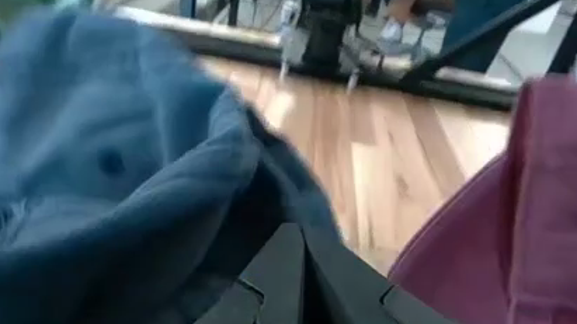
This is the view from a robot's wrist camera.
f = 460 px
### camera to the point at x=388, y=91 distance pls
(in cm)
69.4 cm.

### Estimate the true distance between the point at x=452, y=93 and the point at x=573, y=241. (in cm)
54.5 cm.

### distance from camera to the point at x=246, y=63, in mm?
694 mm.

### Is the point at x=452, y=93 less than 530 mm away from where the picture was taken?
No.

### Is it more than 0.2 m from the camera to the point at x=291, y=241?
No.

